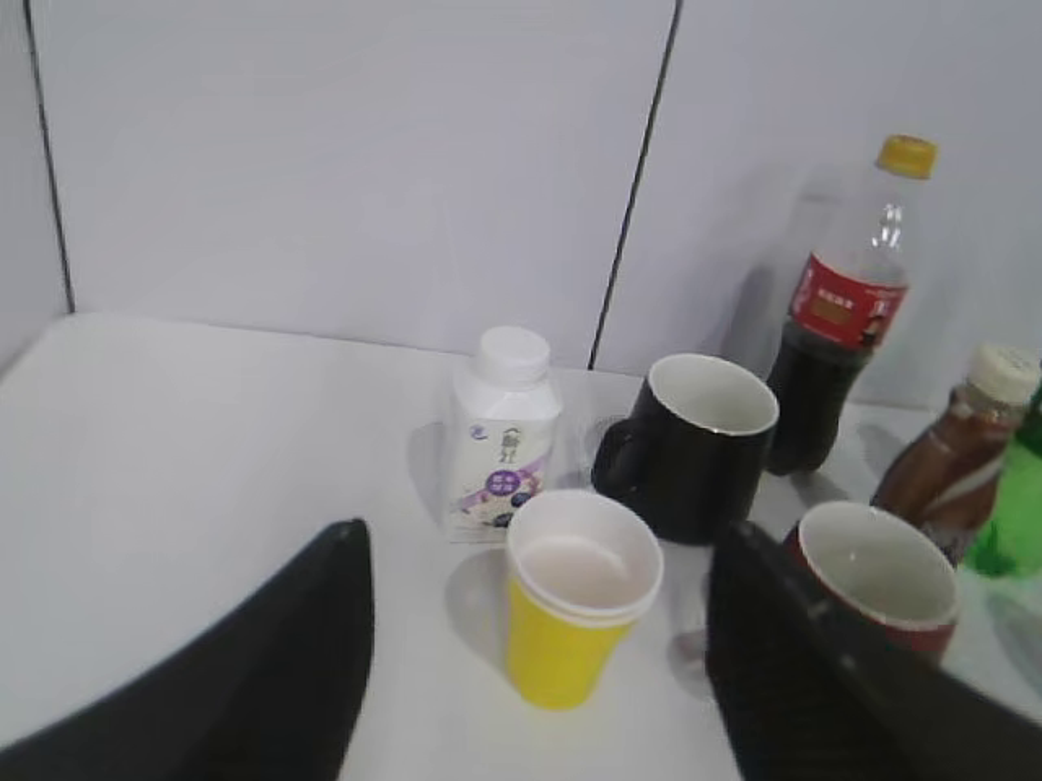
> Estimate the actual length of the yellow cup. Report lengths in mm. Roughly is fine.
98 mm
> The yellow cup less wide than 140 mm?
yep
